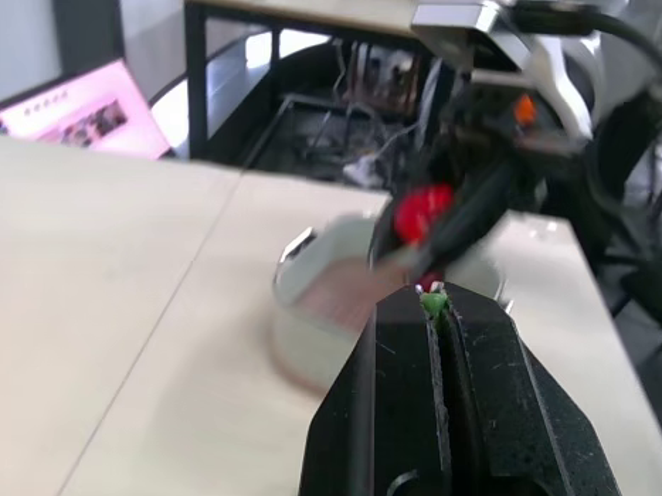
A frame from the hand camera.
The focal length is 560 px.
1. For my depth test, please say which of pixel (543, 384) and pixel (206, 340) is the farther object. Reply in plain English.
Pixel (206, 340) lies farther out.
2. What's the range from the camera to pixel (651, 33)? Reply in plain English.
26.0 centimetres or so.
3. Is a green stem in the frame?
yes
